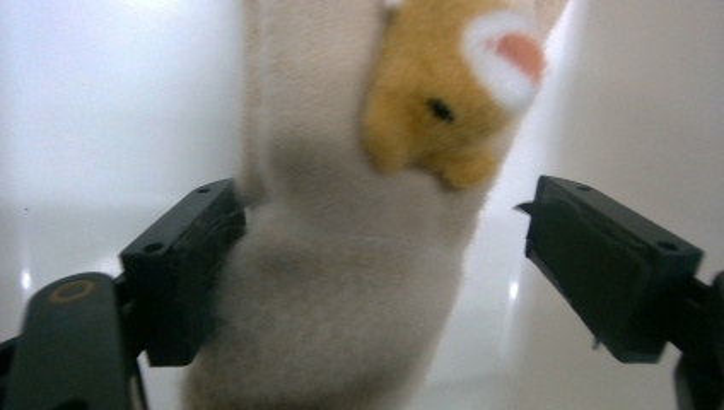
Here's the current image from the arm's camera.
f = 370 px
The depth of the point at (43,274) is 11 centimetres.
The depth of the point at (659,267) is 7 centimetres.
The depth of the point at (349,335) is 7 centimetres.
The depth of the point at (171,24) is 10 centimetres.
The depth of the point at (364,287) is 8 centimetres.
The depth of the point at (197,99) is 11 centimetres.
